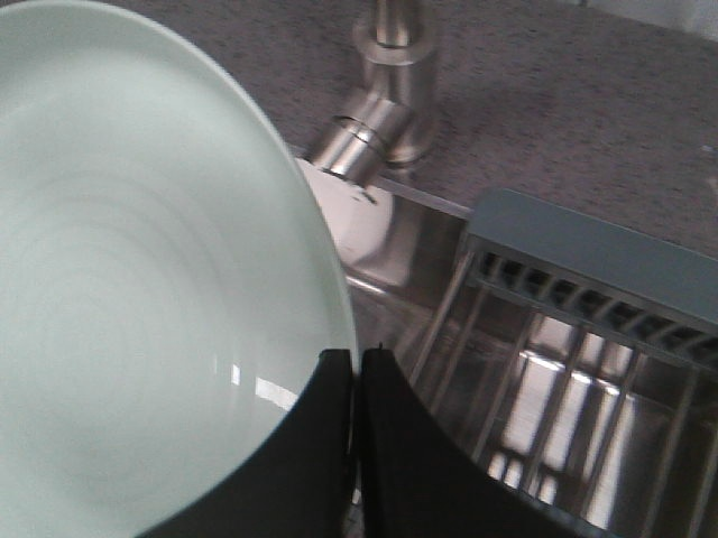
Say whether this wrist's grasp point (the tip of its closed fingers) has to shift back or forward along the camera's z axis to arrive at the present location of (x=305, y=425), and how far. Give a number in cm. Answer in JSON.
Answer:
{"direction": "back", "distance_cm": 3.5}

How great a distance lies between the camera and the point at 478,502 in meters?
0.07

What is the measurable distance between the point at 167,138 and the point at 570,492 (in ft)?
1.01

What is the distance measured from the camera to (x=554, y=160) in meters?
0.34

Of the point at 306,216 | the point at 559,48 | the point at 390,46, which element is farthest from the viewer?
the point at 559,48

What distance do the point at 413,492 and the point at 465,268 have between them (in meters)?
0.29

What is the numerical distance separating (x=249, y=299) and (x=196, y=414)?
0.04 m

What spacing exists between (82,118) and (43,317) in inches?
2.44

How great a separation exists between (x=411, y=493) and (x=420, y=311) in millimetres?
440

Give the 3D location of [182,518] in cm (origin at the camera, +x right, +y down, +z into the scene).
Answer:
(-1.9, 2.9, 6.1)

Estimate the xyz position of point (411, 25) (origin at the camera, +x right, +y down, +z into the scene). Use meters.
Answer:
(0.025, -0.110, 0.271)

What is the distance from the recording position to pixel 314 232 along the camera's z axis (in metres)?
0.14

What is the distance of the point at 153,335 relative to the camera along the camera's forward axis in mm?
162

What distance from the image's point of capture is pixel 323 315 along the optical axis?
0.480 feet

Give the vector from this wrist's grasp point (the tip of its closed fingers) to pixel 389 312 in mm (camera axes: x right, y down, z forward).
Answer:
(29, 26, 398)

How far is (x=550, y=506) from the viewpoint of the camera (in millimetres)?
326

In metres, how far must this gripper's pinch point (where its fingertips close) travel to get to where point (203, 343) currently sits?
0.06

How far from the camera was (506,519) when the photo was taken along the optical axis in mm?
62

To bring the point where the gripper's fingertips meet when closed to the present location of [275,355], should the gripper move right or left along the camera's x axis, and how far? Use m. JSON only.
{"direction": "left", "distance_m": 0.023}

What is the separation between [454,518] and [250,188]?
0.11 metres

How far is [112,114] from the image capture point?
159mm

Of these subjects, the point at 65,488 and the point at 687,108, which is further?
the point at 687,108

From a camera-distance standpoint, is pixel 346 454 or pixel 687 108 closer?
pixel 346 454

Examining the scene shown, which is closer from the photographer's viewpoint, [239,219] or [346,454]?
[346,454]

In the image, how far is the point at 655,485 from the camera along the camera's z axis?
31.7 centimetres

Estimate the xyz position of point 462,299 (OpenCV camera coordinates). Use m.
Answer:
(0.071, 0.032, 0.378)

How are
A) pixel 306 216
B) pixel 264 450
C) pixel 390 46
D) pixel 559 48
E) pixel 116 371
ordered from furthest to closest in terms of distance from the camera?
pixel 559 48 > pixel 390 46 > pixel 116 371 > pixel 306 216 > pixel 264 450
